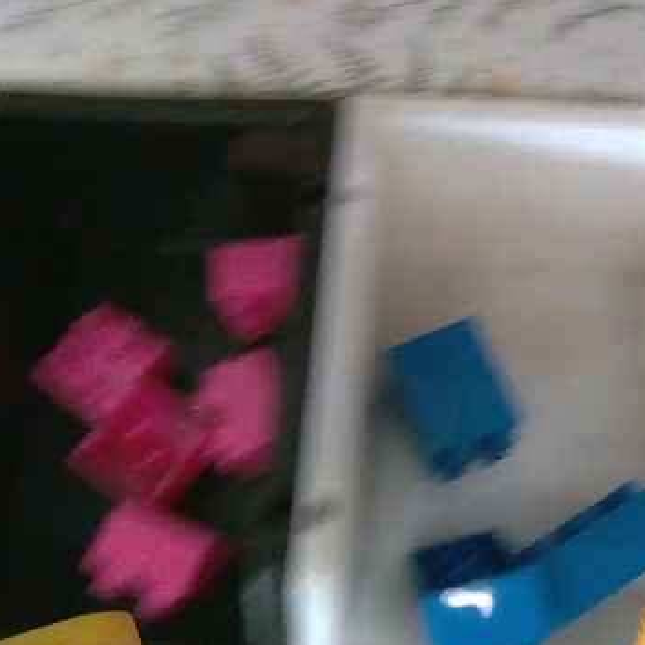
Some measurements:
> If a sorter got both items wrong, which would it have put in the 'small' bin: the white container at <603, 236> or the blue brick at <450, 384>?
The white container.
> If you rescaled a life-size picture of the white container at <603, 236> to the real size of the blue brick at <450, 384>, would it get smaller?
Yes.
> Sweeping sideways from the photo's centre, which direction gets you to the white container at <603, 236> before you hit the edge, right or left?
Right.
